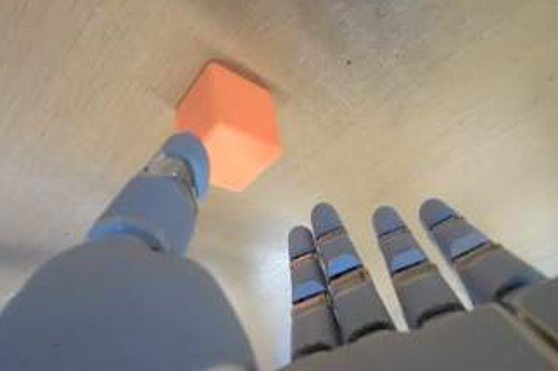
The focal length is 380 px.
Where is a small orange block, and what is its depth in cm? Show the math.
Location: (225, 109)
Opposite edges: (191, 89), (266, 164)
Size in pixels = √((266 − 191)² + (164 − 89)²) = 106 px
Actual size ≈ 5.3 cm
Distance = focal length × actual size ÷ size in pixels = 380 × 5.3 ÷ 106 = 19.0 cm
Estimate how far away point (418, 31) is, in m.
0.20
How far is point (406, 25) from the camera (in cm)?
19.4
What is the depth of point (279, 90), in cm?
22.0
